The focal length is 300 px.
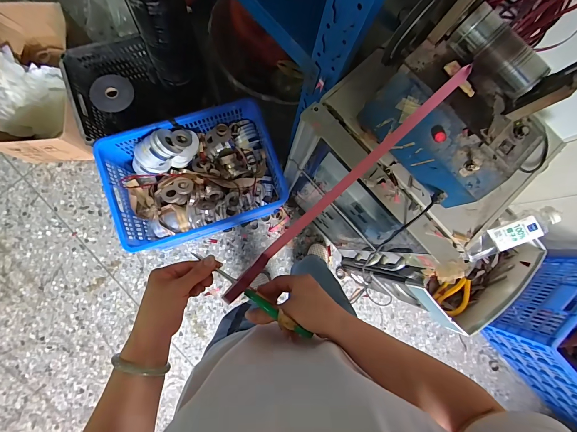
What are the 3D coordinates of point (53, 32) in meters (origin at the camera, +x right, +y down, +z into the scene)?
(-0.971, -0.762, 1.244)

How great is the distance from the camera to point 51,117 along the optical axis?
1.295 meters

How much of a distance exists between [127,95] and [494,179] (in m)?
1.189

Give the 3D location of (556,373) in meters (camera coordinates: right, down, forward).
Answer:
(1.061, 0.624, 1.187)

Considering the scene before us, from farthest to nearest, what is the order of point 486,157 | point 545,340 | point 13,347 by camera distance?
point 13,347, point 545,340, point 486,157

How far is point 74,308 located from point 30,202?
1.622ft

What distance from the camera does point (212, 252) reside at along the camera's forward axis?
52.58 inches

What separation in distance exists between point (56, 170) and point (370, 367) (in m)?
1.500

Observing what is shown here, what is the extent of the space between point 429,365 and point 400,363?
3.5 centimetres

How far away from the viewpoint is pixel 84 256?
50.52 inches

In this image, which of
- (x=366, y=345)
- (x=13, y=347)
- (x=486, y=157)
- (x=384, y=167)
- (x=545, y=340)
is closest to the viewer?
(x=366, y=345)

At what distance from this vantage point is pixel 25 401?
4.016ft

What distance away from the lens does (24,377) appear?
1.222 meters

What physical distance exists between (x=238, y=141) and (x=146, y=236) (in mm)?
537

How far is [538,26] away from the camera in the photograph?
533 millimetres

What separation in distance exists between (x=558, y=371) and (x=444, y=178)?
1205mm

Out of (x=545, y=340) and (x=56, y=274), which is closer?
(x=545, y=340)

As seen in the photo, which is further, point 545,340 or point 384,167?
point 545,340

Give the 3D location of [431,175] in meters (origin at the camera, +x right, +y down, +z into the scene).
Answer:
(0.255, -0.072, 0.538)

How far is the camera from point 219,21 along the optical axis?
1289mm

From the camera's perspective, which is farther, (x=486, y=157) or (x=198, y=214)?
(x=198, y=214)

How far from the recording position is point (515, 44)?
37.0cm

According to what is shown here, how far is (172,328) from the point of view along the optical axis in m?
0.392
